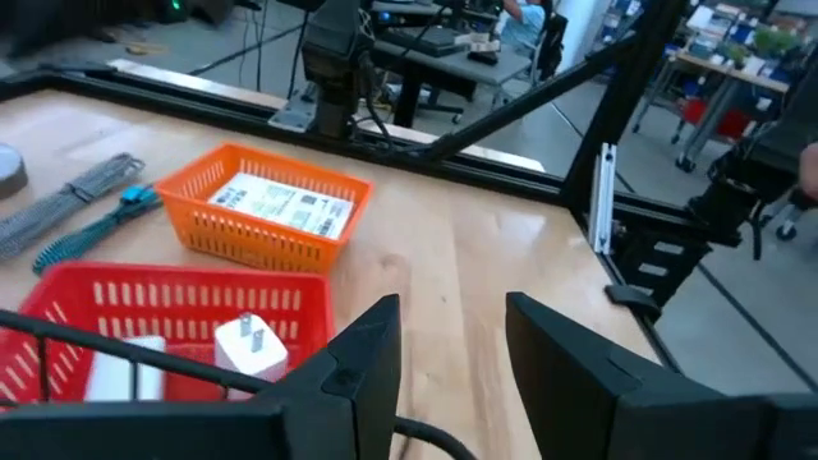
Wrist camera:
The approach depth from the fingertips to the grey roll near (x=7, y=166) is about 25.4 centimetres.
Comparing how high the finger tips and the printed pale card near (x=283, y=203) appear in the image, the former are lower.
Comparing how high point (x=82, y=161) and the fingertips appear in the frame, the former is higher.
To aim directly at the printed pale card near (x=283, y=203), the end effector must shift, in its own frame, down.
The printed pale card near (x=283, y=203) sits 29.6 centimetres from the gripper's fingertips.
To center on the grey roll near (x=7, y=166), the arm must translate left.
